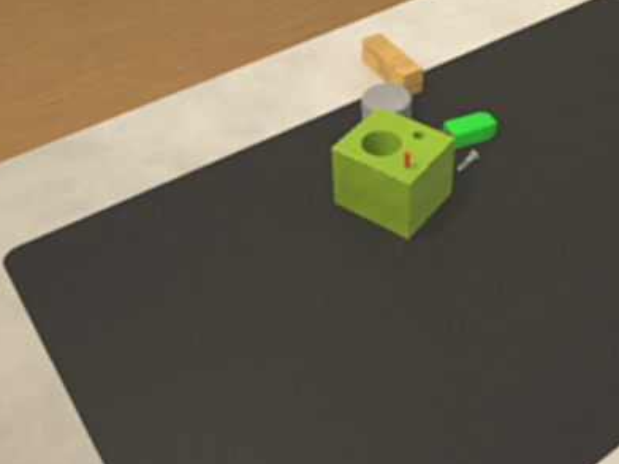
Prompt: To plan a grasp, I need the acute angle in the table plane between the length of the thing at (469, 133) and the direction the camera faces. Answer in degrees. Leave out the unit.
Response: 74

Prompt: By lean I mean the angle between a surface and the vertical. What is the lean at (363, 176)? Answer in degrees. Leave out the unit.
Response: 0

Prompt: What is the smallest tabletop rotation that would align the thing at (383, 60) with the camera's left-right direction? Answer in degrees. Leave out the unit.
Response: 61

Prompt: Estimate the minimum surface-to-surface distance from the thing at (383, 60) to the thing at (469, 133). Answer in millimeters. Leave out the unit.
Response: 55

